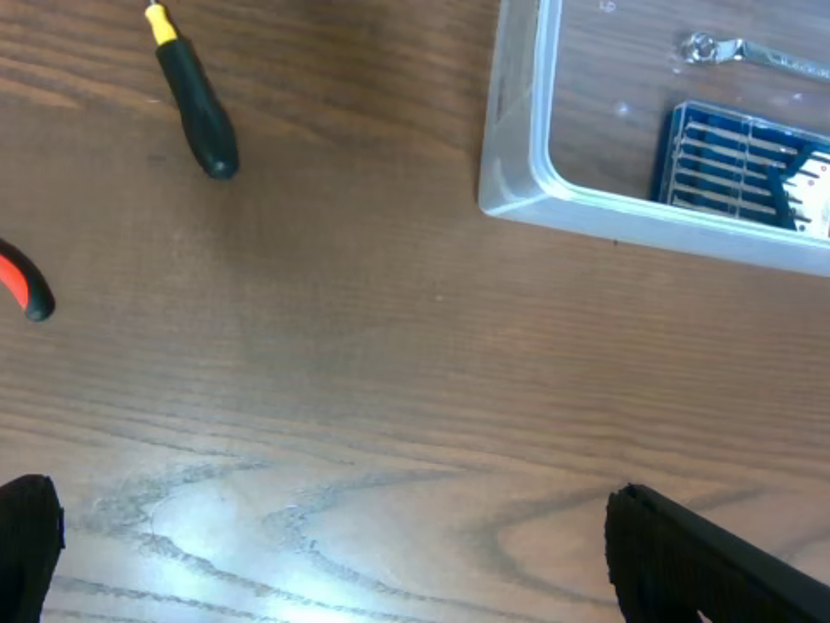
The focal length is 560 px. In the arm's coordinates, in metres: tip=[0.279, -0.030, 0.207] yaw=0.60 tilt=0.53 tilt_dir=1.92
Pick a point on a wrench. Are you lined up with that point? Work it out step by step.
Wrench: at (706, 51)
Where the gripper would land: (277, 398)
Offset right in the picture: about 0.264 m
Offset up in the picture: about 0.217 m
Picture right, in the arm's axes = (cos(yaw), sin(yaw)) = (cos(0.60), sin(0.60)) = (0.825, 0.565)
Picture up, in the arm's axes = (-sin(yaw), cos(yaw)) = (-0.565, 0.825)
Move = offset right * picture right + offset up * picture up = 0.264 * (0.825, 0.565) + 0.217 * (-0.565, 0.825) = (0.095, 0.328) m
Target = tip + move = (0.279, -0.030) + (0.095, 0.328) = (0.374, 0.298) m
Length of the move = sqrt(0.095^2 + 0.328^2) = 0.341 m
Lined up (within 0.02 m)? 0.341 >= 0.02, so no
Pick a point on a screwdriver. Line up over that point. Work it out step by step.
Screwdriver: at (206, 127)
Where the gripper would land: (277, 398)
Offset right in the picture: about -0.041 m
Offset up in the picture: about 0.144 m
Picture right, in the arm's axes = (cos(yaw), sin(yaw)) = (cos(0.60), sin(0.60)) = (0.825, 0.565)
Picture up, in the arm's axes = (-sin(yaw), cos(yaw)) = (-0.565, 0.825)
Move = offset right * picture right + offset up * picture up = -0.041 * (0.825, 0.565) + 0.144 * (-0.565, 0.825) = (-0.115, 0.096) m
Target = tip + move = (0.279, -0.030) + (-0.115, 0.096) = (0.164, 0.066) m
Length of the move = sqrt((-0.115)^2 + 0.096^2) = 0.150 m
Lined up before the move (within 0.02 m)? 0.150 >= 0.02, so no
